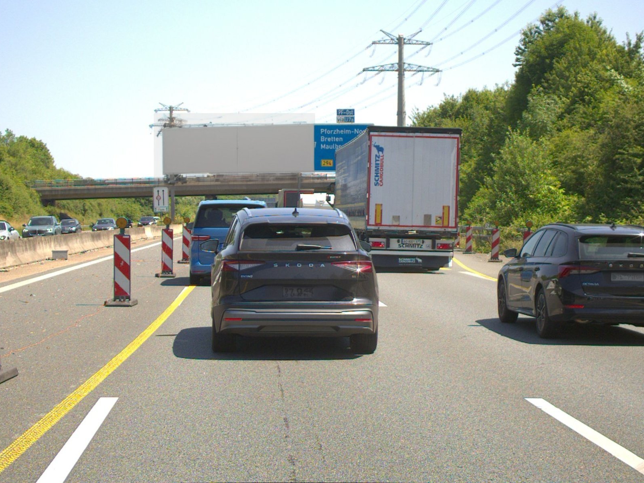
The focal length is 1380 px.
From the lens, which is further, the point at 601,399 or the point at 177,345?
the point at 177,345

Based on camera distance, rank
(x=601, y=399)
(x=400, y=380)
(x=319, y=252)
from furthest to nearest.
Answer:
1. (x=319, y=252)
2. (x=400, y=380)
3. (x=601, y=399)

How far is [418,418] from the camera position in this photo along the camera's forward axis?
1051 centimetres

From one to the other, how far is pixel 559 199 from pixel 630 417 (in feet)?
168

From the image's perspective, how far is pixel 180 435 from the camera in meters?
9.65

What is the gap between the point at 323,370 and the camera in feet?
44.7

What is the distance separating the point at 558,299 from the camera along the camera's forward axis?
677 inches

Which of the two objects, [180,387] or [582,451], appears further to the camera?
[180,387]

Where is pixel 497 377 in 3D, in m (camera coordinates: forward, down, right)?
(13.24, 1.29, 1.68)

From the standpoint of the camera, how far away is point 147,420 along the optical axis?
10299mm

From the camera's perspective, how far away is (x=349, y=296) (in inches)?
556

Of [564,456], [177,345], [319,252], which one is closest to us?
[564,456]

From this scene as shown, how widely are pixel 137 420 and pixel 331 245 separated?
4402mm

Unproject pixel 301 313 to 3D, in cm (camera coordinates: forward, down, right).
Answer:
(1404, 73, -21)

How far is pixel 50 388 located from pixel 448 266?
26254mm

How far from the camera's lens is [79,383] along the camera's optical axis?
40.7ft

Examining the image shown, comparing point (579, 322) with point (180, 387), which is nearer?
point (180, 387)

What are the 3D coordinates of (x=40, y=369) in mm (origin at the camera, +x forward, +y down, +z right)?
(13433, 1246, -2747)

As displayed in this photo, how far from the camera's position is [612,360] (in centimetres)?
1508

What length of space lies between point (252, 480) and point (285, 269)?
6.03 m

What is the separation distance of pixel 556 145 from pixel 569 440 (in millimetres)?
58170

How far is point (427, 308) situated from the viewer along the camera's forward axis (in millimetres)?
23083

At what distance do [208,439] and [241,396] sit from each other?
2.17 metres
